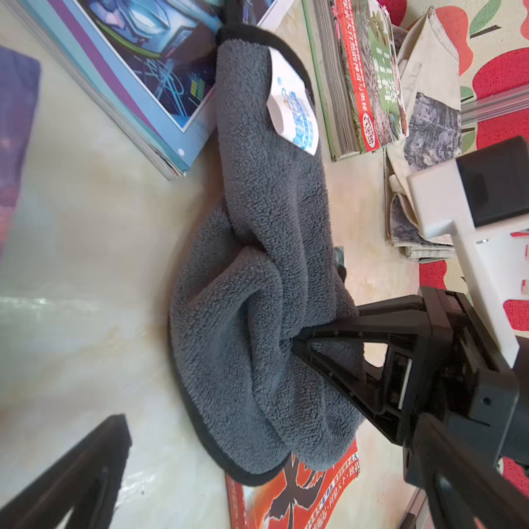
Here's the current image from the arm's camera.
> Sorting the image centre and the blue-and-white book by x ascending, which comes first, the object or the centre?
the object
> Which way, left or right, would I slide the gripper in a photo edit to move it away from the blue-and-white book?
right
